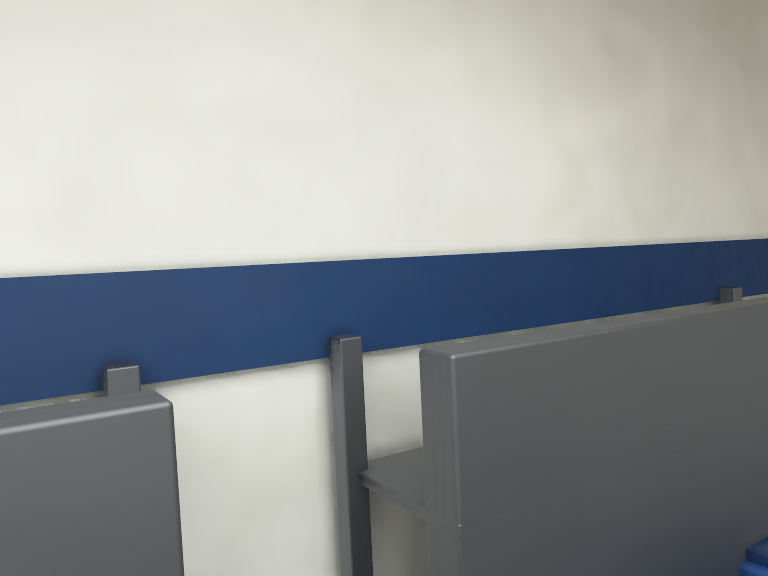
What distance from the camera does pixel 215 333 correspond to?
134.7 centimetres

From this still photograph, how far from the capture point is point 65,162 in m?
1.202

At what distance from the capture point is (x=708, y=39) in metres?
2.382

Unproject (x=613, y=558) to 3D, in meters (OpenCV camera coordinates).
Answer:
(0.519, 0.612, 1.418)

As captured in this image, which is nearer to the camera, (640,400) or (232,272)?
(232,272)

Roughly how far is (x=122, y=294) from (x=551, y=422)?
90.8cm

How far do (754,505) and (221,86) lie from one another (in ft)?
5.853

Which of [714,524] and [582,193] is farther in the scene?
[582,193]

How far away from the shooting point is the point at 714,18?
2.401m

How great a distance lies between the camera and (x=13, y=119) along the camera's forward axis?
1154 millimetres

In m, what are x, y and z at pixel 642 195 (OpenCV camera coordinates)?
(0.899, -0.322, 2.179)

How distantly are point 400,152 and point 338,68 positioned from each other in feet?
0.850

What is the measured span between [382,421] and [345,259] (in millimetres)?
428

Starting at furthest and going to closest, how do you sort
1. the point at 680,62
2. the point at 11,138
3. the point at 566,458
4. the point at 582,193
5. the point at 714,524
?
the point at 680,62 > the point at 582,193 > the point at 714,524 > the point at 566,458 > the point at 11,138

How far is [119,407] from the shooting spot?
2.787ft

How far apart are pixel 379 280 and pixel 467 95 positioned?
596 mm

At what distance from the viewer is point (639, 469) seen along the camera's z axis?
4.803ft

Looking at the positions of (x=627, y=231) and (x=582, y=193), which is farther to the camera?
(x=627, y=231)

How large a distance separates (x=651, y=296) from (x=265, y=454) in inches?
57.55

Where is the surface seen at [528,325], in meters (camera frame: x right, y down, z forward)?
(0.429, 0.111, 1.861)

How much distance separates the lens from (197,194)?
1.340 meters

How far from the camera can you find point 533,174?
6.194 feet

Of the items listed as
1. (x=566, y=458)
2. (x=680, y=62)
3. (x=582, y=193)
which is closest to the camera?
(x=566, y=458)
